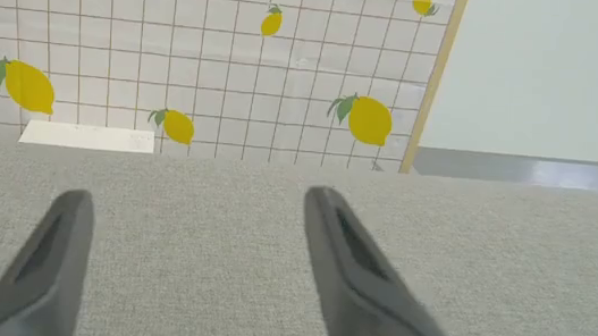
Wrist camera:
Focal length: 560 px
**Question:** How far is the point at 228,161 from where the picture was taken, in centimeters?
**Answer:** 45.8

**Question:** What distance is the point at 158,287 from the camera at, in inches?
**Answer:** 11.5

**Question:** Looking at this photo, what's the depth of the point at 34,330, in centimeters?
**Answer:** 7.3

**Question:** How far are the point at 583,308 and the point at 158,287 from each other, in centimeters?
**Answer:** 25.1

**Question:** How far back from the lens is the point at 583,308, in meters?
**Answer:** 0.364

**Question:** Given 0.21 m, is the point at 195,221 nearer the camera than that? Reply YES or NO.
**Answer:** NO.

